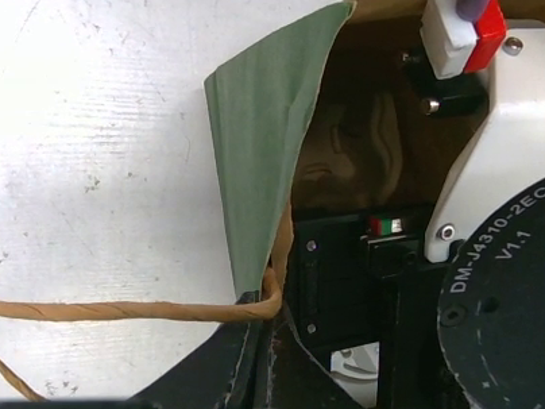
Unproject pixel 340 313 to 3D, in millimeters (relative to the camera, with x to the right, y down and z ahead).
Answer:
(25, 40, 189)

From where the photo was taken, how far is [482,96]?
0.158 metres

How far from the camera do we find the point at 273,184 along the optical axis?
5.79 inches

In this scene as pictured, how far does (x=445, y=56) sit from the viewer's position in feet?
0.504

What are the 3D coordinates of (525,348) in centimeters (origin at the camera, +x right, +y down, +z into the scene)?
(4.1, 2.3, 8.3)

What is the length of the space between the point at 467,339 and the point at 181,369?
50mm

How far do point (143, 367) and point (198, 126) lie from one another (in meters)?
0.188

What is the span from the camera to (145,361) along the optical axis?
0.400m

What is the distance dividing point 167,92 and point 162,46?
0.032 m

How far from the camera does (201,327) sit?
0.412 metres

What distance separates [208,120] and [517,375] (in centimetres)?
34.1

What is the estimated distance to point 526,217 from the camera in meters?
0.101

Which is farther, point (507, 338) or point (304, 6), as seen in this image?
point (304, 6)

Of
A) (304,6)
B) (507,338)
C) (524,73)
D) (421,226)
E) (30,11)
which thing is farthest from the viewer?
(304,6)

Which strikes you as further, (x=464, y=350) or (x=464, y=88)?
(x=464, y=88)

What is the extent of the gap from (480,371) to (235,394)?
4.1cm

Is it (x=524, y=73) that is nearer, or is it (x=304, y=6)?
(x=524, y=73)

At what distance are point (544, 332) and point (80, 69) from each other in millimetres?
354

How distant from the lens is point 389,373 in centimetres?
18.0

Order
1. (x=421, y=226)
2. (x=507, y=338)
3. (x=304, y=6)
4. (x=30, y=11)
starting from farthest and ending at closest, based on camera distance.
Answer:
(x=304, y=6)
(x=30, y=11)
(x=421, y=226)
(x=507, y=338)

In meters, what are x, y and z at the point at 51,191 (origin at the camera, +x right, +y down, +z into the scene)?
(-0.152, -0.009, 0.370)

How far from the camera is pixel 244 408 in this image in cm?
7.2

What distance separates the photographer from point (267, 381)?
8.4 centimetres
